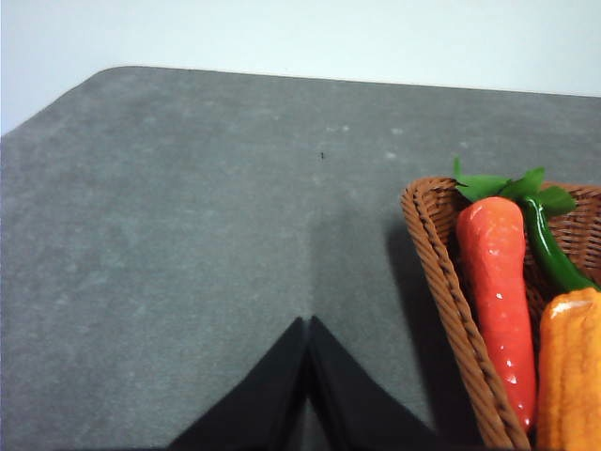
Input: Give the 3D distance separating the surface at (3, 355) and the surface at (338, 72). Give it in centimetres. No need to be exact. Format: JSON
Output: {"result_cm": 61}
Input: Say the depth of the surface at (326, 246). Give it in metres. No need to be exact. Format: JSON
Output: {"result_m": 0.35}
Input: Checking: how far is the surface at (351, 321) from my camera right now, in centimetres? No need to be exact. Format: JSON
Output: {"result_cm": 28}
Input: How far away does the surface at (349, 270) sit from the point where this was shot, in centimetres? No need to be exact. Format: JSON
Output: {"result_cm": 33}
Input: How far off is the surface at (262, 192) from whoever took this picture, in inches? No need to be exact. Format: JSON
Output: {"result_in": 16}
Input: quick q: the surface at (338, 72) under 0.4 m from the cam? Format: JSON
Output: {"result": false}
